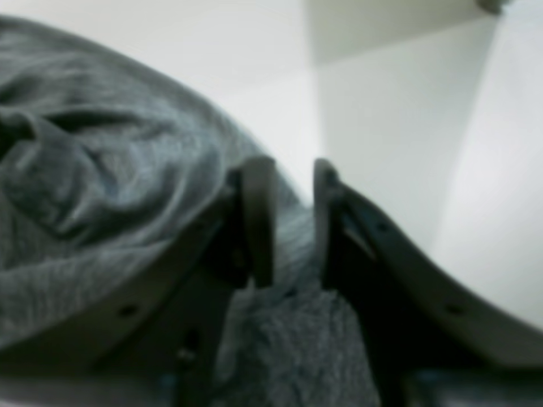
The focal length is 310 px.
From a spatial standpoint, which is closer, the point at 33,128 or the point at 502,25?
the point at 33,128

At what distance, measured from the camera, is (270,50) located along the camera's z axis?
0.219 m

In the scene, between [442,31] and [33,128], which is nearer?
[33,128]

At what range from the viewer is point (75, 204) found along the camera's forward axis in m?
0.164

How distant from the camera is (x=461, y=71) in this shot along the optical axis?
231 mm

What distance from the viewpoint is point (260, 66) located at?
0.701 ft

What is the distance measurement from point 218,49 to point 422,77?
0.150 meters

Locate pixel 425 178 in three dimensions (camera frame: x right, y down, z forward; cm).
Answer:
(10.2, -1.7, 19.8)

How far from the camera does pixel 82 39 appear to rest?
198mm

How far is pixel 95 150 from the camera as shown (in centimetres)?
17.7

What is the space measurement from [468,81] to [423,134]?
0.068 m

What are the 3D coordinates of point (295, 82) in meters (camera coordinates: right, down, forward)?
(0.017, -0.083, 0.213)

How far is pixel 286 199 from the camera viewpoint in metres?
0.172

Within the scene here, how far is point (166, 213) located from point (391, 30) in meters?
0.217

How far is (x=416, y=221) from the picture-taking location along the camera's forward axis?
18.7cm

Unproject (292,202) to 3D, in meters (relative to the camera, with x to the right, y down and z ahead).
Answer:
(0.012, -0.001, 0.172)

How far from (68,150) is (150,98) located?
52mm

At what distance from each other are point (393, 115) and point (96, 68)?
0.191m

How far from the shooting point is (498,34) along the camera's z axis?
0.813 feet

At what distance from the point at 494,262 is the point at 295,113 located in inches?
6.21

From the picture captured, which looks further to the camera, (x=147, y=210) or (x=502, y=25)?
(x=502, y=25)
